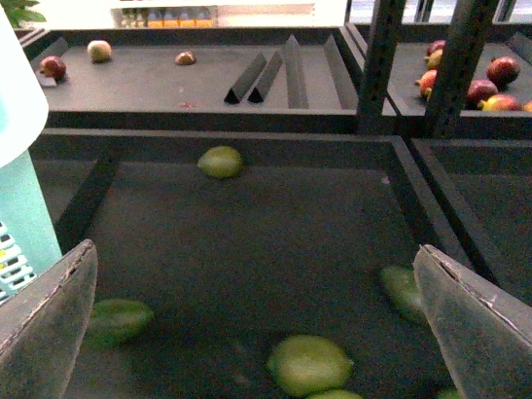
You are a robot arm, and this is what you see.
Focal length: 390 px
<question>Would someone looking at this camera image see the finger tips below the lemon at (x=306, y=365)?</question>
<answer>No.</answer>
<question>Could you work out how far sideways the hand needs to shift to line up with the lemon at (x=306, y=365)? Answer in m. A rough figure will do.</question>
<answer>Right: 0.08 m.</answer>
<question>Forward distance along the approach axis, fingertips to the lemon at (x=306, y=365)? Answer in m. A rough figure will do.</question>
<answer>0.19 m.</answer>
